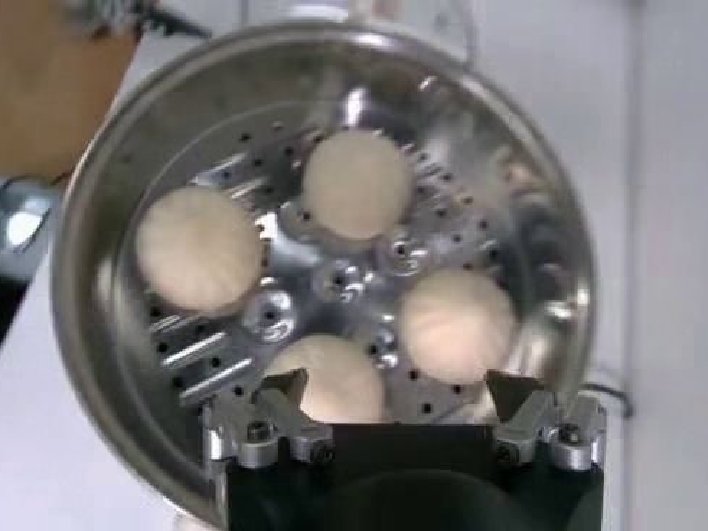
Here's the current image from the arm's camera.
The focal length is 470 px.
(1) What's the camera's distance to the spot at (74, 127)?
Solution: 127 centimetres
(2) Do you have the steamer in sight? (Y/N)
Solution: Y
